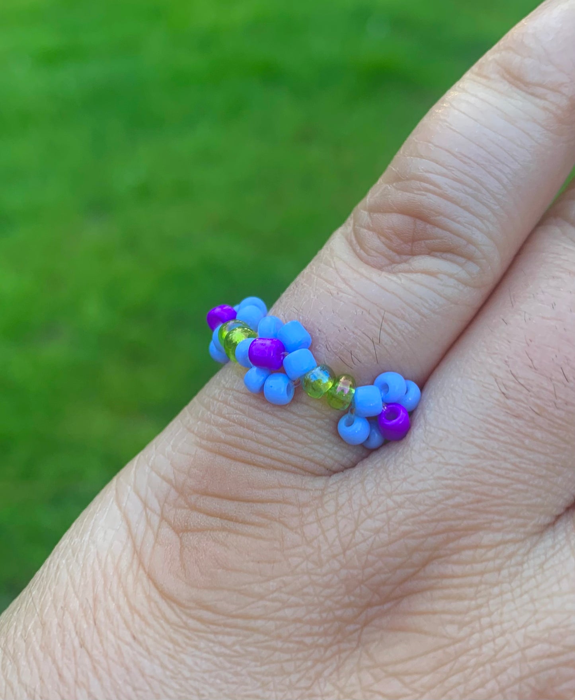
The camera depth at the beaded ring near (298,366) is 8.7 centimeters.
The spot at pixel (526,178) appears at a camera distance of 8.9 centimeters.
Seen from the camera, the spot at pixel (525,525) lies at a depth of 8.5 centimeters.
The spot at pixel (479,228) has a depth from the camera of 9.0 centimeters.
The range from the camera to the spot at pixel (228,425) is 9.2 centimeters.
The segment joining the beaded ring near (298,366) and the spot at pixel (525,525) has a length of 2.4 centimeters.
